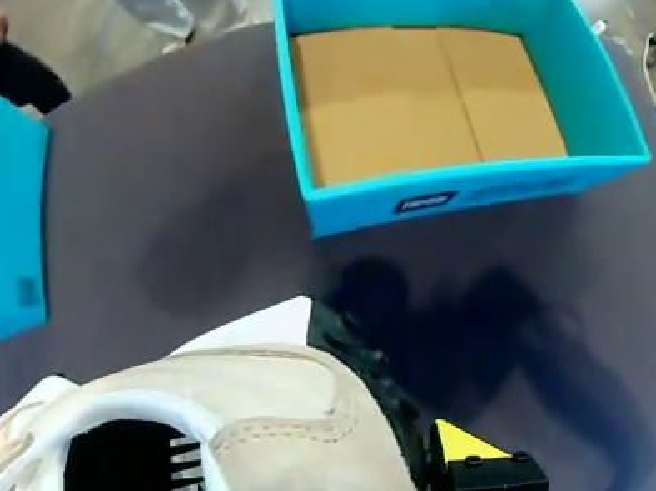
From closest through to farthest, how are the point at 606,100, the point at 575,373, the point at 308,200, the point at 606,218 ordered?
1. the point at 308,200
2. the point at 606,100
3. the point at 575,373
4. the point at 606,218

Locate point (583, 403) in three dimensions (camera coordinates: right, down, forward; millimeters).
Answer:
(343, 212, 347)

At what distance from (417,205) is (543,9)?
37.8 cm

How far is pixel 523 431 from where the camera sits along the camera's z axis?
1.129ft

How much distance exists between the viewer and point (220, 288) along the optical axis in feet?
1.243

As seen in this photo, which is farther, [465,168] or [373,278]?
[373,278]

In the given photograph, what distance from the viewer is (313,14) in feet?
1.266

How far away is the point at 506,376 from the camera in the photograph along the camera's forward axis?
0.357 meters

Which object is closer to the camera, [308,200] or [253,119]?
[308,200]

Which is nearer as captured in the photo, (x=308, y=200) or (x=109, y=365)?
(x=308, y=200)

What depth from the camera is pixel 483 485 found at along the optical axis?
6.5 cm

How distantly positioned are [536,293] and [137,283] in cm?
49.1

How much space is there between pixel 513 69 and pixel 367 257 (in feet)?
1.171

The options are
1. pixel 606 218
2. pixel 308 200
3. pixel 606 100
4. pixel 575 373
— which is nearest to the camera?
pixel 308 200

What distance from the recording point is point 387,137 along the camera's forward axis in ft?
1.304

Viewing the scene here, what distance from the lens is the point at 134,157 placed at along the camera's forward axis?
40.8 cm

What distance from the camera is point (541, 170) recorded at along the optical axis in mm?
261

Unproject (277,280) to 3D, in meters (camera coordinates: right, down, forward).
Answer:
(-0.056, 0.037, 0.379)

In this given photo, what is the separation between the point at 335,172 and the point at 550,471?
1.603 feet

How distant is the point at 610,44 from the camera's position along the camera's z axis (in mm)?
452

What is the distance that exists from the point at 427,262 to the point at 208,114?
33.1 cm

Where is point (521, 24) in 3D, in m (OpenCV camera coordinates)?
(0.267, -0.359, 0.402)

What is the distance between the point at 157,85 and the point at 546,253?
1.905 feet
